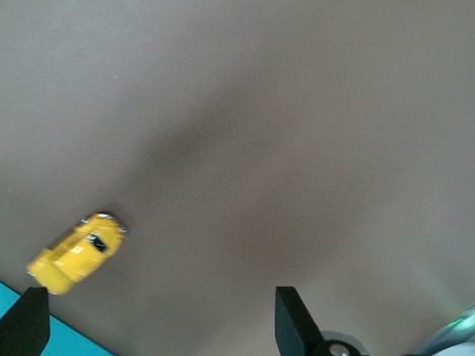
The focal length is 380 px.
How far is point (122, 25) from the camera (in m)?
0.381
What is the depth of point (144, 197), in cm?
42.8
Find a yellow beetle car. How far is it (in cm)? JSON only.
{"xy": [72, 257], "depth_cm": 39.6}
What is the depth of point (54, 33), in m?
0.374
